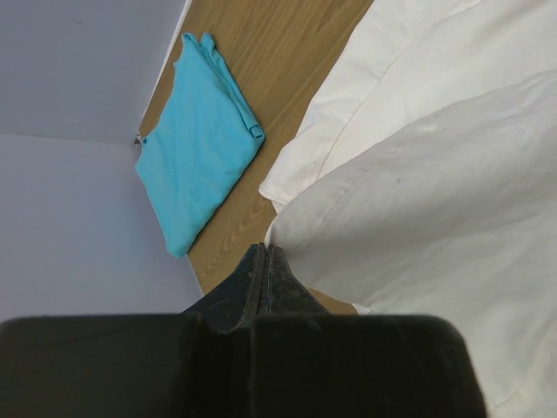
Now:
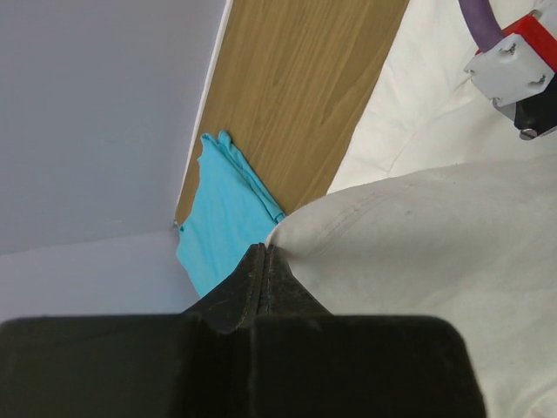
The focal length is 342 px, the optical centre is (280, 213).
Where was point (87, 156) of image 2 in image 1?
[46, 31]
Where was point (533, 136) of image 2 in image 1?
moved
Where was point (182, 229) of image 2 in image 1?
[145, 141]
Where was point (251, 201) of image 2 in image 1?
[228, 109]
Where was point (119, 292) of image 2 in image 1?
[67, 194]
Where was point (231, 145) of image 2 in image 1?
[214, 51]
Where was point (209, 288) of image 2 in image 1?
[166, 203]
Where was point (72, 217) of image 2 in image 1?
[21, 102]
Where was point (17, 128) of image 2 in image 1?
out of view
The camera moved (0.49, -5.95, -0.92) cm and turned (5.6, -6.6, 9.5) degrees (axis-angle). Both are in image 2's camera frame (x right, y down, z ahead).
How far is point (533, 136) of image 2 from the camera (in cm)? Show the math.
Same point in image 1: it moved, so can't triangulate
Depth: about 11.9 cm
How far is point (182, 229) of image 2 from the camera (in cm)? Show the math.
Same point in image 1: (145, 141)
Lens distortion: small
Corrected for the turn = (145, 141) rotated by (-5.6, 6.6, -9.5) degrees = (183, 196)
Disparity in y = 196 - 229 = -33 px
Pixels from centre = 196 - 213 = -17 px
Depth = (focal length * move down - pixels from centre * move ahead) / disparity = (342 * (-5.95) - (-17) * (-0.92)) / (-33) = (-2034.9 - 15.64) / (-33) = -2050.54 / (-33) = 62.1 cm
